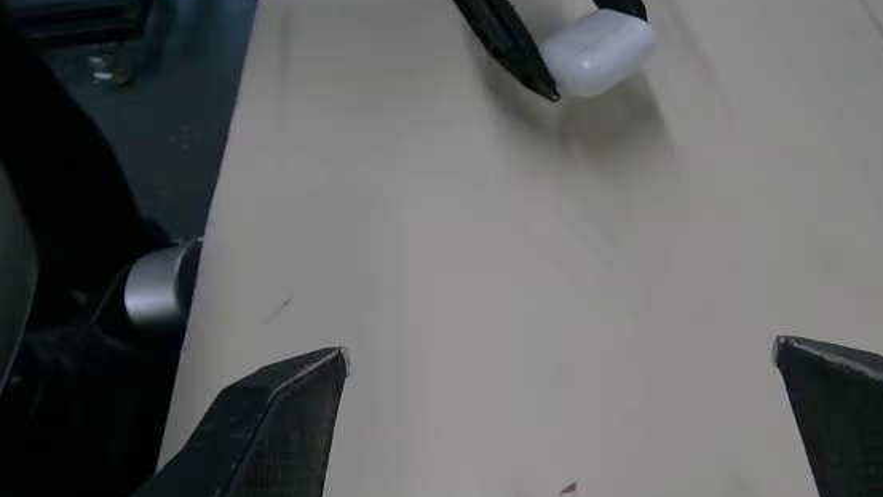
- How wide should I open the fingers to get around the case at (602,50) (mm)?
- 51 mm
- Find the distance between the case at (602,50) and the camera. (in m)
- 0.280 m
